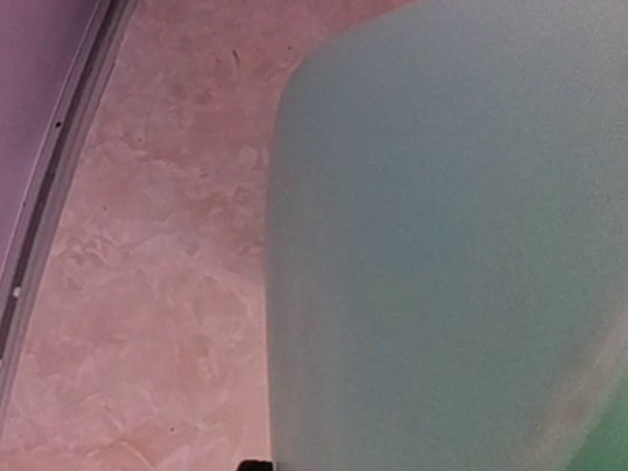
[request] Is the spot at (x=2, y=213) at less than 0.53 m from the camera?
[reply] yes
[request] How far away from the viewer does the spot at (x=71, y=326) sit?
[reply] around 0.355 m
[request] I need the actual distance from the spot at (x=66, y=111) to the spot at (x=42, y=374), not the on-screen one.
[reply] around 0.206 m
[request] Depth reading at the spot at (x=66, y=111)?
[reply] around 0.423 m
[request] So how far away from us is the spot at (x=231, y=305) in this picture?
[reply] around 0.366 m
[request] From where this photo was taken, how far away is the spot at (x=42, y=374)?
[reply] around 0.347 m
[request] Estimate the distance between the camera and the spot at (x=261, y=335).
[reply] around 0.363 m
